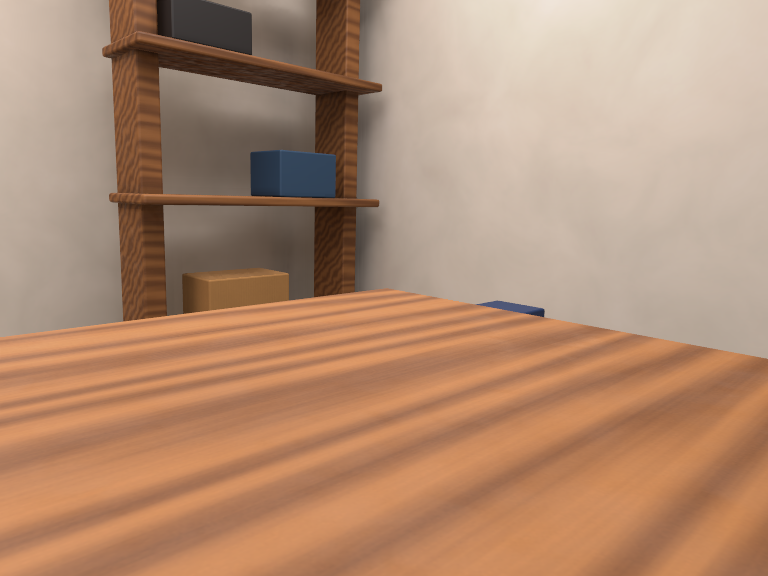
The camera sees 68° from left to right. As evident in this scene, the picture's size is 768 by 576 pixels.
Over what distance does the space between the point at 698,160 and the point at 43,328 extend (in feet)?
7.577

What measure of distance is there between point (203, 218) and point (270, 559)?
8.158 ft

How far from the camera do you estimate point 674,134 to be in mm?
1736

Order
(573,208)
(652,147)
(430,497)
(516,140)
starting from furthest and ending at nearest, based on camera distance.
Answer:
(516,140) > (573,208) > (652,147) > (430,497)

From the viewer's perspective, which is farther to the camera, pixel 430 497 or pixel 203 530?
pixel 430 497

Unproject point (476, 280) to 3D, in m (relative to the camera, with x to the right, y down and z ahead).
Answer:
(0.373, -0.030, 2.314)

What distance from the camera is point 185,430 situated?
302 mm

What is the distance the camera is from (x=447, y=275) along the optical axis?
242.0cm

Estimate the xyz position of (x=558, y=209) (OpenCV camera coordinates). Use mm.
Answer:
(618, -278, 2030)

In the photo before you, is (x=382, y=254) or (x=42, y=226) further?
(x=382, y=254)

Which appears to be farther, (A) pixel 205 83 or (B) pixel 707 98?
(A) pixel 205 83

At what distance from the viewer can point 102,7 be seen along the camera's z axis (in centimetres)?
214.1

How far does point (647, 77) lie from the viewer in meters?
1.777

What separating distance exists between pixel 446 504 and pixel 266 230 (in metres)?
2.624

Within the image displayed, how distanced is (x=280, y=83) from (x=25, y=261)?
1188 mm

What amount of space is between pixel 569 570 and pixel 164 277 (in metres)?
2.024

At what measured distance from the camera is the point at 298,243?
290.8cm

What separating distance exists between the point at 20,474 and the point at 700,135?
6.163 feet

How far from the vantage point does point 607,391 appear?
0.384 meters

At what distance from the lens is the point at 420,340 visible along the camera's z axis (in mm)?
508

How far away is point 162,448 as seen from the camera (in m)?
0.280

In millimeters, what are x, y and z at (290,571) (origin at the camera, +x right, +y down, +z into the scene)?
(-31, 95, 191)

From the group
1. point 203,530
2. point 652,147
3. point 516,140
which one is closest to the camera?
point 203,530
